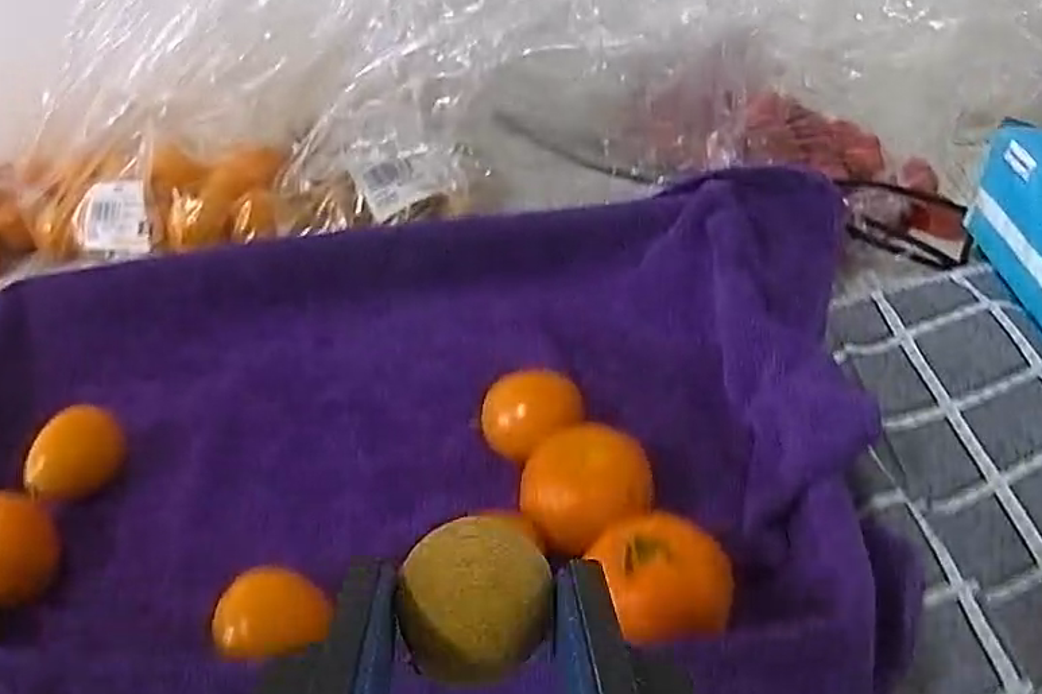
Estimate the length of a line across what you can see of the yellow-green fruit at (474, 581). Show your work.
Real size ≈ 2.4 cm
Edge pixels: (474, 516), (474, 683)
Size in the image = 683 − 516 = 167 px
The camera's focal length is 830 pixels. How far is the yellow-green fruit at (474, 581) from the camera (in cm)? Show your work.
Depth = focal length × real size / size in the image = 830 × 2.4 / 167 = 11.9 cm
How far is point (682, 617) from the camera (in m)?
0.193
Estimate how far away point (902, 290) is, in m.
0.310
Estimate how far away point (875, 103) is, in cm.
38.2
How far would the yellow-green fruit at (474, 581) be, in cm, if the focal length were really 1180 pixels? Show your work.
Depth = focal length × real size / size in the image = 1180 × 2.4 / 167 = 17.0 cm
